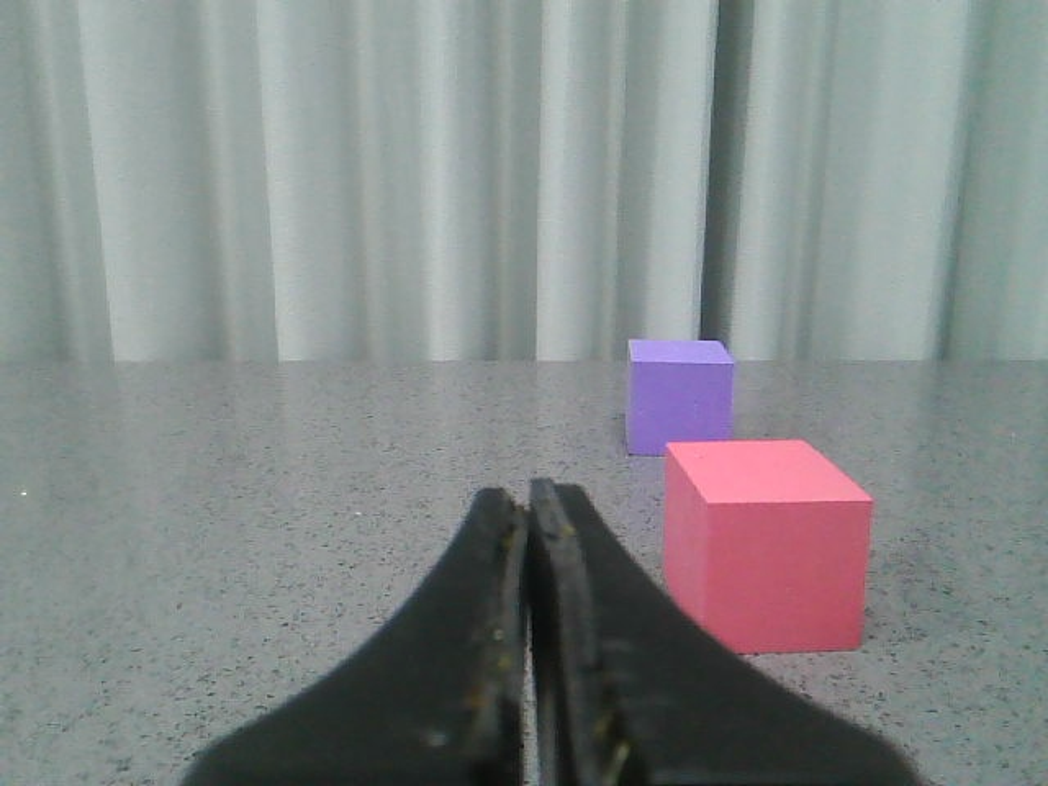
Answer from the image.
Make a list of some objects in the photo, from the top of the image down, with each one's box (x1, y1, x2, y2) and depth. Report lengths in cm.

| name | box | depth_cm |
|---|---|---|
| white curtain | [0, 0, 1048, 362] | 73.2 |
| purple cube | [627, 339, 734, 455] | 48.0 |
| pink cube | [663, 440, 873, 653] | 28.7 |

